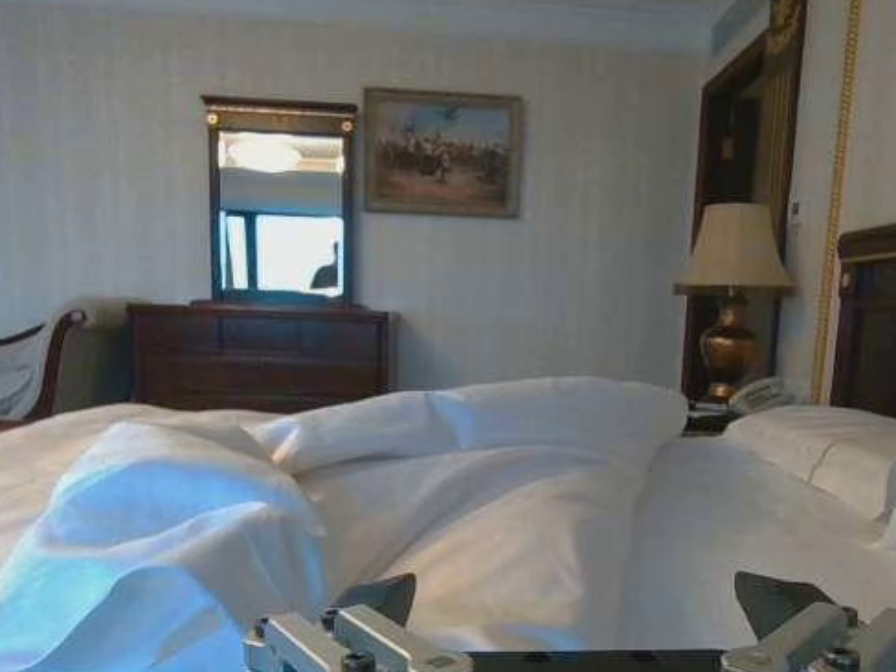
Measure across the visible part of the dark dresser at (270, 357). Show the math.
Actual size ≈ 115.1 cm
Opposite edges: (135, 354), (392, 361)
Size in the image = √((392 - 135)² + (361 - 354)²) = 257 px
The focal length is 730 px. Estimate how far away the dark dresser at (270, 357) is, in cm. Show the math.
Depth = focal length × actual size / size in the image = 730 × 115.1 / 257 = 326.9 cm
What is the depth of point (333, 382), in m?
3.352
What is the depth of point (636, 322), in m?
3.928
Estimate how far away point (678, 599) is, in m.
0.906
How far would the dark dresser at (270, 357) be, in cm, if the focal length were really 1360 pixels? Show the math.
Depth = focal length × actual size / size in the image = 1360 × 115.1 / 257 = 609.1 cm
